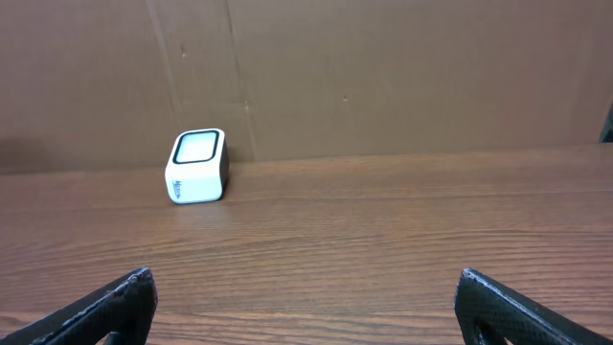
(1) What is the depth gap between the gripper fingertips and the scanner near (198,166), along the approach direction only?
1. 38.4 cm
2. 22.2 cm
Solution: 1
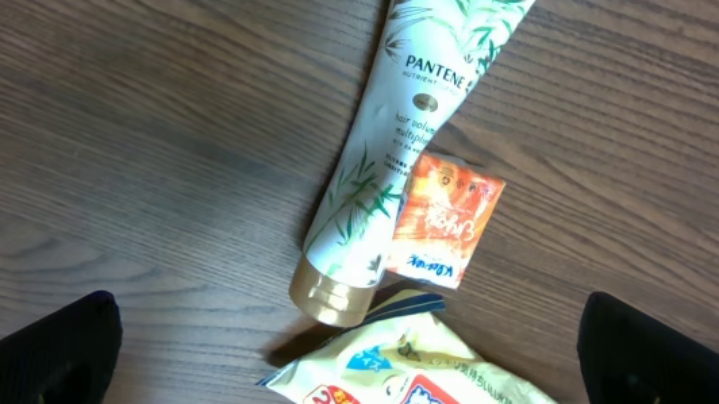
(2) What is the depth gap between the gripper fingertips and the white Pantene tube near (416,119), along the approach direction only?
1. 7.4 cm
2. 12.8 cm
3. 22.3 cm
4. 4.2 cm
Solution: 2
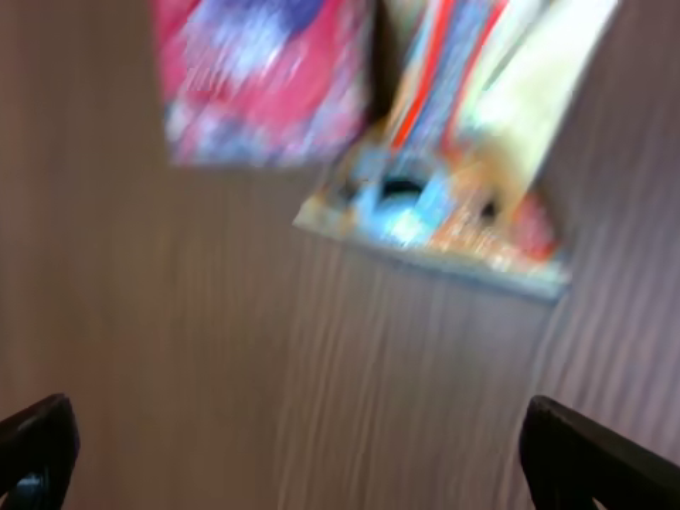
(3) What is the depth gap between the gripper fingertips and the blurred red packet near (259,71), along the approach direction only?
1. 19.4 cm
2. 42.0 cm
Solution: 1
